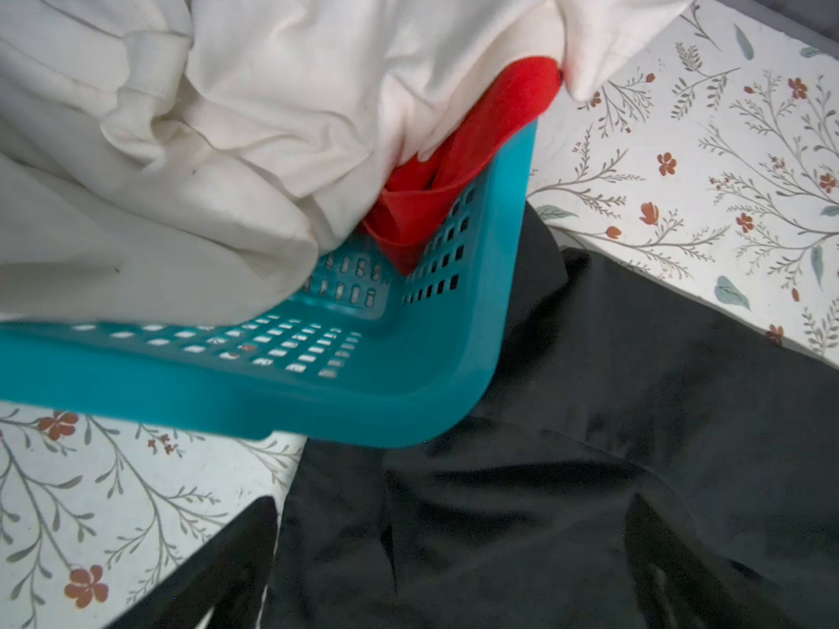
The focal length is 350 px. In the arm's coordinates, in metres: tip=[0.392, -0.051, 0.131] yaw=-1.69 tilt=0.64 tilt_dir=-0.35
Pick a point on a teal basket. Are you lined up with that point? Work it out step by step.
Teal basket: at (327, 392)
Going straight down, the gripper lands at: (412, 441)
Error right in the picture: about -0.034 m
Error up in the picture: about 0.031 m
Picture right, in the arm's axes = (cos(yaw), sin(yaw)) = (cos(-1.69), sin(-1.69)) = (-0.119, -0.993)
Picture up, in the arm's axes = (-sin(yaw), cos(yaw)) = (0.993, -0.119)
Move = error right * picture right + error up * picture up = -0.034 * (-0.119, -0.993) + 0.031 * (0.993, -0.119) = (0.035, 0.030) m
Target = tip + move = (0.392, -0.051) + (0.035, 0.030) = (0.427, -0.021) m
Length of the move = sqrt(0.035^2 + 0.030^2) = 0.046 m
Lined up (within 0.02 m)? 0.046 >= 0.02, so no
